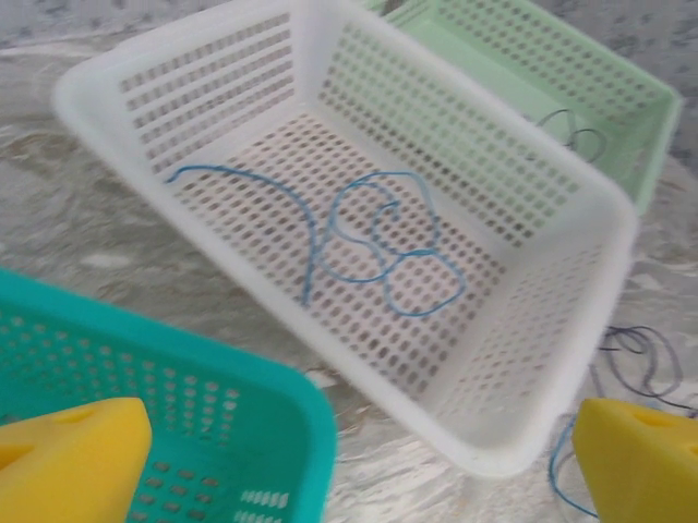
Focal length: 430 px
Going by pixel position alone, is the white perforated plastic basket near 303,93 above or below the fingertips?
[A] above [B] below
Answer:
A
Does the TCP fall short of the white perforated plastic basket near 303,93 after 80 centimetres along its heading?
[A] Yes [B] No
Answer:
B
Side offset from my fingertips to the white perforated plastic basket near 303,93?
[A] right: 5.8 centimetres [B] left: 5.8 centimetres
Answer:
B
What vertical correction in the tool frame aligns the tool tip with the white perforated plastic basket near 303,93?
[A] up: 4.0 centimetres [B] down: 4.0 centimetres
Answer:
A
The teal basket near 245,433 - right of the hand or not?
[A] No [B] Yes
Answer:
A
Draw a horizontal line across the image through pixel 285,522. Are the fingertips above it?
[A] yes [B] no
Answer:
A
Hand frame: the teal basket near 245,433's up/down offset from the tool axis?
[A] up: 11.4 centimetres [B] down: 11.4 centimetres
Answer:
B
